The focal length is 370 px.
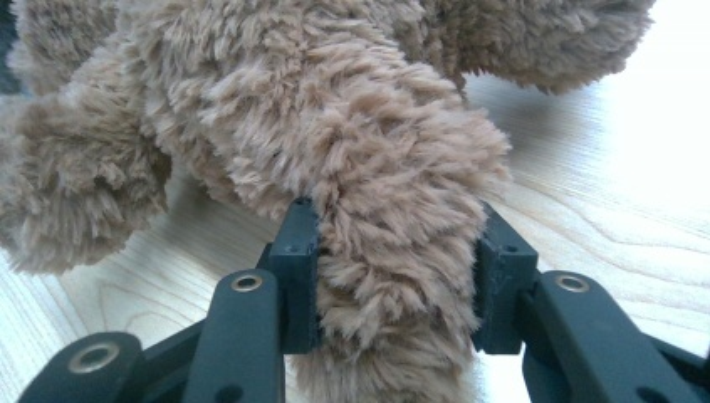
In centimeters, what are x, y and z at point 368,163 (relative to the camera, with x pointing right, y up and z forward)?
(0.3, 0.8, 8.0)

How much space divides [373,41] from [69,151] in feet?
0.341

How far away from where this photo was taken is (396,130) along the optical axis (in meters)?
0.082

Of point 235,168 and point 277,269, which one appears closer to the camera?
point 277,269

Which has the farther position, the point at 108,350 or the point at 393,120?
the point at 393,120

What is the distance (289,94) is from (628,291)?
127mm

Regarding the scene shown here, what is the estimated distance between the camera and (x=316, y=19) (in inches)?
3.61

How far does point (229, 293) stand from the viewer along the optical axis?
0.065 meters

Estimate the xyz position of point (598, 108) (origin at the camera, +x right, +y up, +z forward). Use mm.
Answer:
(123, 47, 183)

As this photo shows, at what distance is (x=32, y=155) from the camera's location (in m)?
0.111

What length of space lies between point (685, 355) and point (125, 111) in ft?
0.534

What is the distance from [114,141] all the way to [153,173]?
2.4 centimetres

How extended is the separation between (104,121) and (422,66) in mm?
110

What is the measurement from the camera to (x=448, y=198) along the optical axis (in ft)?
0.254

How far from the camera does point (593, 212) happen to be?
144 mm

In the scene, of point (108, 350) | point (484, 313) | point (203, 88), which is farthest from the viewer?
point (203, 88)

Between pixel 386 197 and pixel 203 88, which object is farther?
pixel 203 88

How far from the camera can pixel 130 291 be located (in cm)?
16.0

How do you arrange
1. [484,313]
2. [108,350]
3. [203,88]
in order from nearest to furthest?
[108,350]
[484,313]
[203,88]

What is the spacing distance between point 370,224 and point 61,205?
0.110 m

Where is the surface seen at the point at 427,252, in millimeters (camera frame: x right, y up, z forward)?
(15, -11, 76)

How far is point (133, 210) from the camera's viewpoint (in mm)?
151

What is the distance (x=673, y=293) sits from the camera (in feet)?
0.391
